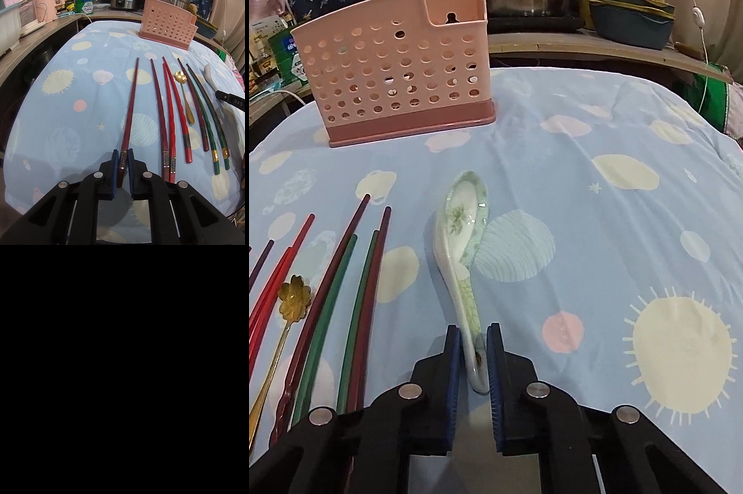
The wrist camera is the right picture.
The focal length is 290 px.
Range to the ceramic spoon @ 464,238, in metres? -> 0.156 m.
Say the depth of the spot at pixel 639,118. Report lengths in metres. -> 0.271 m.
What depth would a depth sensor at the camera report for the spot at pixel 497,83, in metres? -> 0.349 m.
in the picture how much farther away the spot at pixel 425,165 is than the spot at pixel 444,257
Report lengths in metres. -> 0.076 m.
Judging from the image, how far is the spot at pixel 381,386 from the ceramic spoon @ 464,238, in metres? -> 0.086 m.
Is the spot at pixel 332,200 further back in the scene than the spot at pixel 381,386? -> Yes.
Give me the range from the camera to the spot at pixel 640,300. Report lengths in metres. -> 0.132 m.
